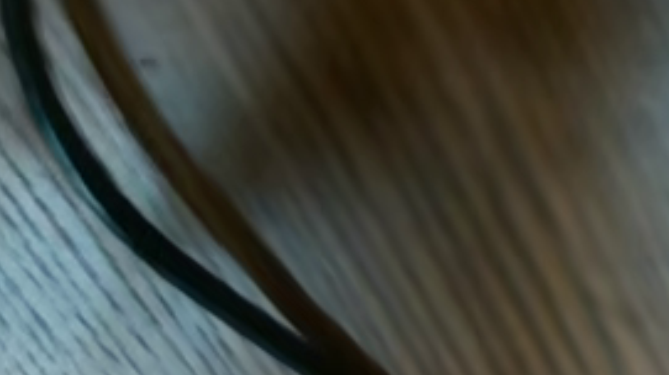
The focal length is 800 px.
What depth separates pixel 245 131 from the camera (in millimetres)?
113

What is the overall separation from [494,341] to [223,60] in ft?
0.19

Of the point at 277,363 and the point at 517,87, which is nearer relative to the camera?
the point at 517,87

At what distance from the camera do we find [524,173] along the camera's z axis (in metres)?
0.11

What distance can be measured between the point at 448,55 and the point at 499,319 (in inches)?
1.59

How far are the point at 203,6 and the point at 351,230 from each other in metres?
0.04

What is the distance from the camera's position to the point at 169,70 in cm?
11.1

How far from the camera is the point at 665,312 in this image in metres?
0.12

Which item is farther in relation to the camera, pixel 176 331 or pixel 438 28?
pixel 176 331

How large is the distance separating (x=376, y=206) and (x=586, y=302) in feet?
0.11

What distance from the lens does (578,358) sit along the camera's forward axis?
121 millimetres

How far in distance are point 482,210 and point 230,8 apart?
0.145 ft

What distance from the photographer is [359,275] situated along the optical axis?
11.9cm

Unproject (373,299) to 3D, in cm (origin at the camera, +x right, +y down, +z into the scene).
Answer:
(0.6, 1.7, 12.1)

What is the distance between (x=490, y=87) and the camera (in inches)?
4.21

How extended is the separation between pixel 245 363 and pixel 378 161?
0.04 m

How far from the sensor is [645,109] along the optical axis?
0.349 feet

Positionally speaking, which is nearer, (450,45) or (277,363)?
(450,45)

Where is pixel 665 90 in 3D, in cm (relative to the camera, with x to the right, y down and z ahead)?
(4.3, -1.3, 10.5)

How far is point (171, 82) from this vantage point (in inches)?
4.40

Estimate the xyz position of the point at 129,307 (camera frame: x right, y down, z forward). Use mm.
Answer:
(-32, 19, 126)
